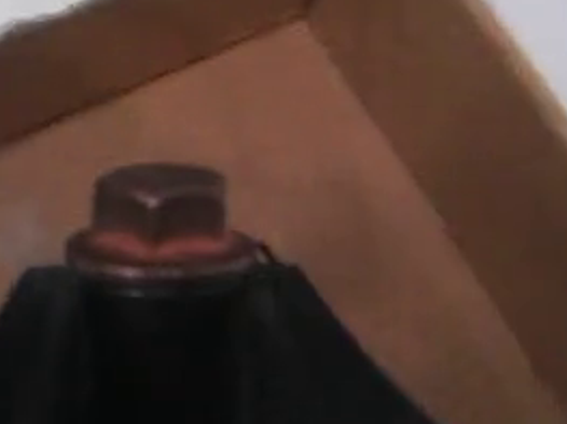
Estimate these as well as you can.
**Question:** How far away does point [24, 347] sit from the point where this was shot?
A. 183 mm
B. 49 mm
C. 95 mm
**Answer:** C

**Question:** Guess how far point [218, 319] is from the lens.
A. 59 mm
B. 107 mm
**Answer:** B

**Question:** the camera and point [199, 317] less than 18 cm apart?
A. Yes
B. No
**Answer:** A

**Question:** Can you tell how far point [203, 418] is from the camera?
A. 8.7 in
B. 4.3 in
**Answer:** B

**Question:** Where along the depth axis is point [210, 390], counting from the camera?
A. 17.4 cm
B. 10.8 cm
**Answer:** B

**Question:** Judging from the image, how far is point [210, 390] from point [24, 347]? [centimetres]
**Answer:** 2.1 cm

